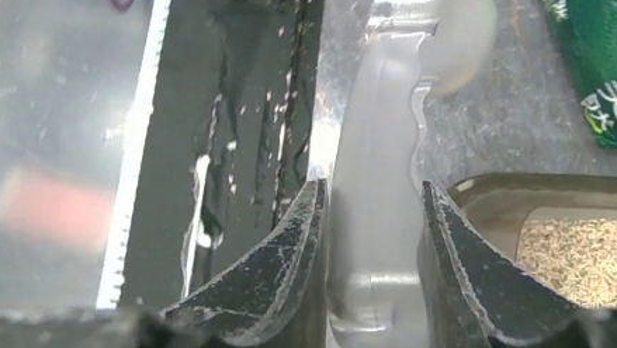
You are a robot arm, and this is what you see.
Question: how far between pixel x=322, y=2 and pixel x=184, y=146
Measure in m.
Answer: 0.180 metres

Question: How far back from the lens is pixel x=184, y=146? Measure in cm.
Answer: 52.4 centimetres

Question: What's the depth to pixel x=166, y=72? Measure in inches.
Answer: 21.2 inches

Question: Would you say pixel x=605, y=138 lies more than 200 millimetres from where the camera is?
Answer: yep

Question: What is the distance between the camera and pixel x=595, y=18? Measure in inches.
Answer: 17.9 inches

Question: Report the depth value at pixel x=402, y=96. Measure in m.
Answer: 0.175 metres

